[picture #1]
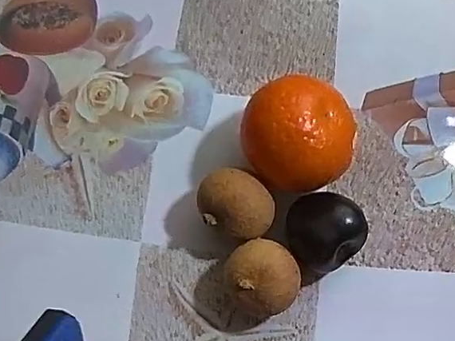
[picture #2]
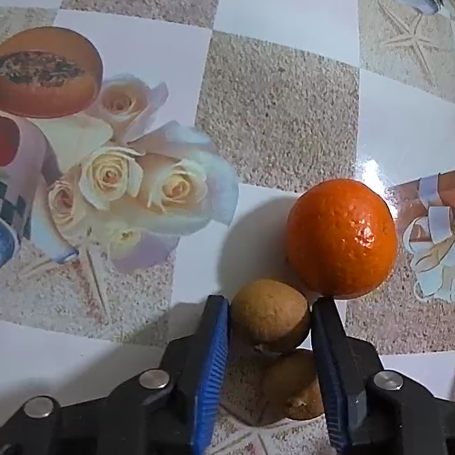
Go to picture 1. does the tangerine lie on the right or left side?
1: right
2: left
1
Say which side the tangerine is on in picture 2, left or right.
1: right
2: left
1
